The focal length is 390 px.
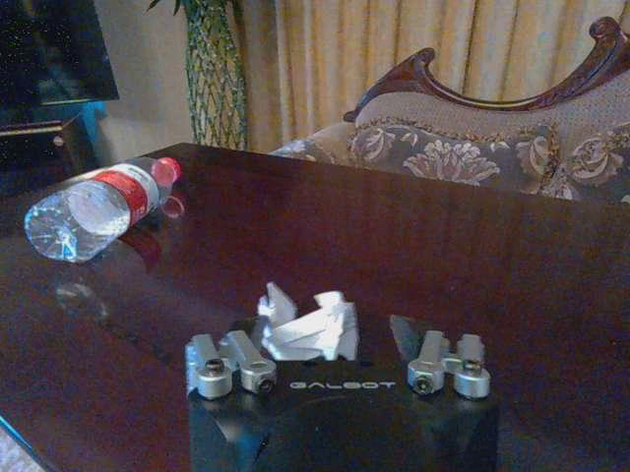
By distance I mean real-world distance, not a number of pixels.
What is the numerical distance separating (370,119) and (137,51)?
1.678 meters

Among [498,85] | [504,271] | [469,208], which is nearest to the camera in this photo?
[504,271]

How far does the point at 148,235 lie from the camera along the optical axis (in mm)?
400

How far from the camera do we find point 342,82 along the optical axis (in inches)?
90.16

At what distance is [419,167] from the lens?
1.378m

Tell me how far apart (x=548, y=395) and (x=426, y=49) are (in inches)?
62.27

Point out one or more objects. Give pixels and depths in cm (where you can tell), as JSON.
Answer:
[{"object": "white paper ball", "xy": [307, 325]}, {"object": "plastic bottle", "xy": [99, 206], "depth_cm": 34.0}]

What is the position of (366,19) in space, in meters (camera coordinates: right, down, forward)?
(0.300, -1.178, 2.046)

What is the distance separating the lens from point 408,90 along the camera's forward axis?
1568 mm

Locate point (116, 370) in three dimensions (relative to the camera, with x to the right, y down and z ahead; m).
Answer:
(-0.123, 0.084, 0.242)

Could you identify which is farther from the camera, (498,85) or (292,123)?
(292,123)

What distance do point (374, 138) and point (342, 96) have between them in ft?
3.347

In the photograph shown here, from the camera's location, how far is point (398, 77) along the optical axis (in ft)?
5.187

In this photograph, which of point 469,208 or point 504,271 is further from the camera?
point 469,208

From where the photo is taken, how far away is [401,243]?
0.363m

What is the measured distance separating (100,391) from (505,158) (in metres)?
1.345

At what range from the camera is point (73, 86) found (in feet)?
6.468

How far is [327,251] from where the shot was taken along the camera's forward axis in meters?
0.359
